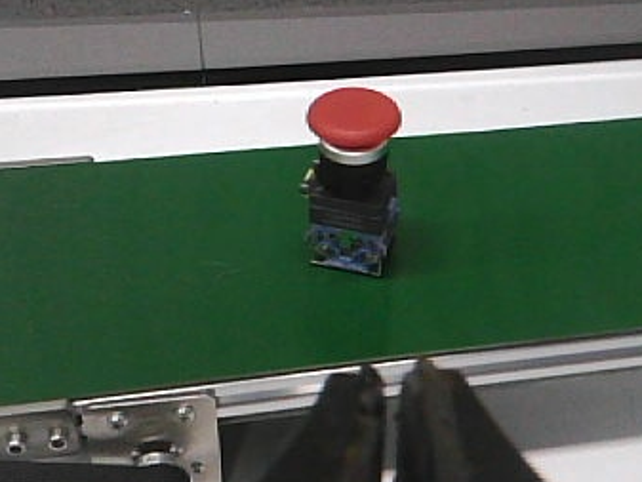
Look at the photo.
[INFO] closer to viewer the point at <225, 79> vs the point at <311, 246>: the point at <311, 246>
[INFO] closer to viewer the point at <10, 399> vs the point at <568, 404>: the point at <10, 399>
[INFO] range to the point at <189, 368>: 14.7 inches
